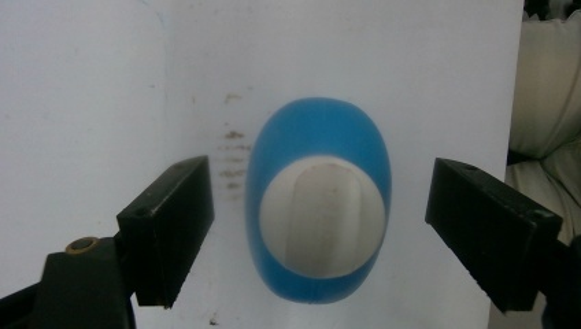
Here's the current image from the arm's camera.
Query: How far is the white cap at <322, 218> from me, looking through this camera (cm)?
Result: around 7.1 centimeters
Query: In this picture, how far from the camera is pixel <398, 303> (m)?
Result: around 0.272 meters
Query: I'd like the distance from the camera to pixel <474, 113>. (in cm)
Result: around 25.0 centimeters
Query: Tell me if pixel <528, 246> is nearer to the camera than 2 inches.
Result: no
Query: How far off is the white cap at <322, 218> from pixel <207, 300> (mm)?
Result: around 255 millimeters
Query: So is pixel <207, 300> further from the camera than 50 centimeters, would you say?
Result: no
